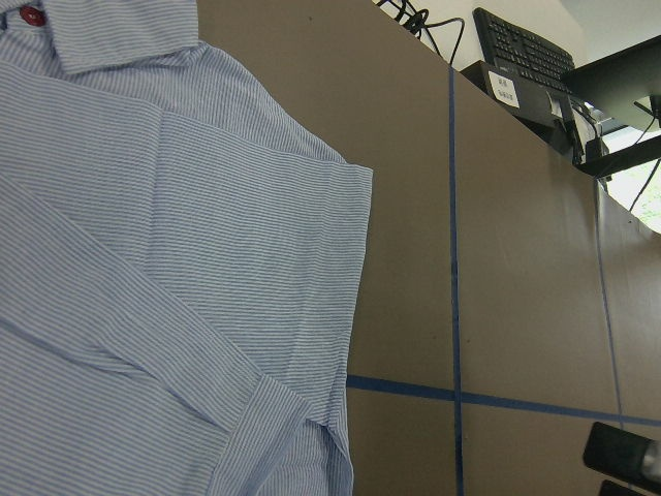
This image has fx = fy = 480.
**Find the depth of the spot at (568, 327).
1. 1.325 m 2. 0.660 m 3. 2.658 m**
2

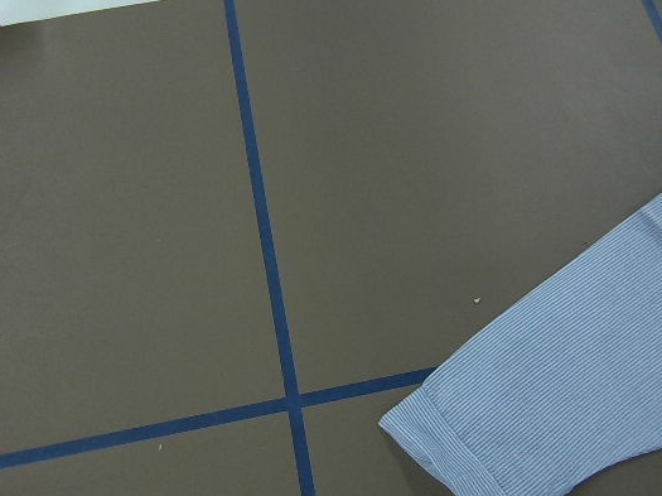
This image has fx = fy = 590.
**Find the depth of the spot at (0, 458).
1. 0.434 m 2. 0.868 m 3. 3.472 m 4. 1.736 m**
1

